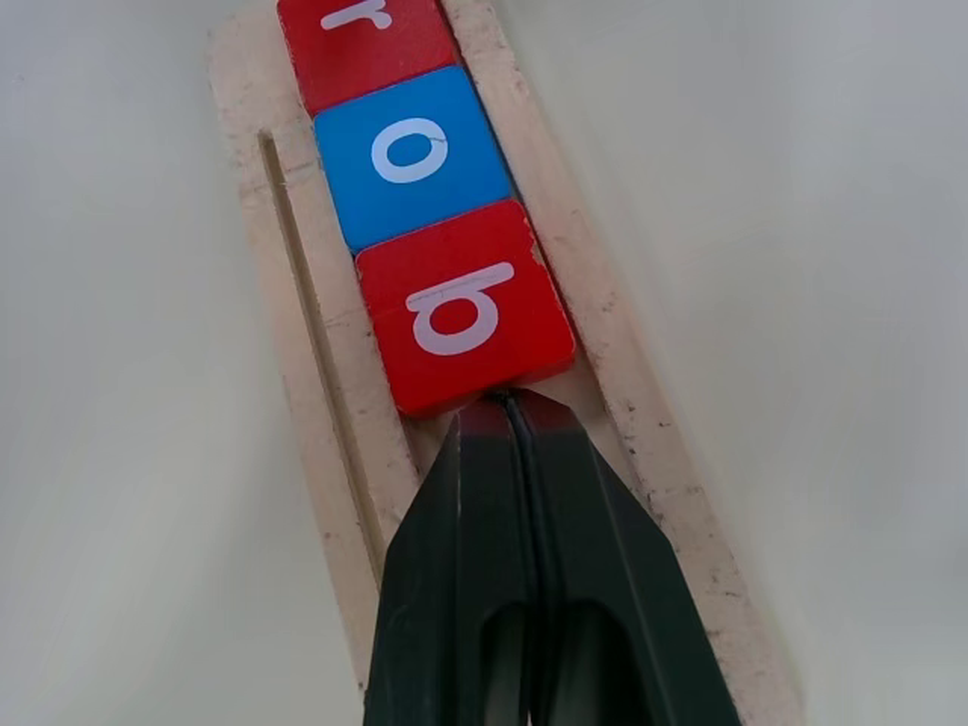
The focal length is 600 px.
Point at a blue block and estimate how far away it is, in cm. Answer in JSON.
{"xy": [401, 177], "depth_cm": 10.7}
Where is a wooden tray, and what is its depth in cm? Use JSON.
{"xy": [368, 457], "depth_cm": 10.1}
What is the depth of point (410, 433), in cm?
10.1
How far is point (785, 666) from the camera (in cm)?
9.4
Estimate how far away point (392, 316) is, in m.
0.10
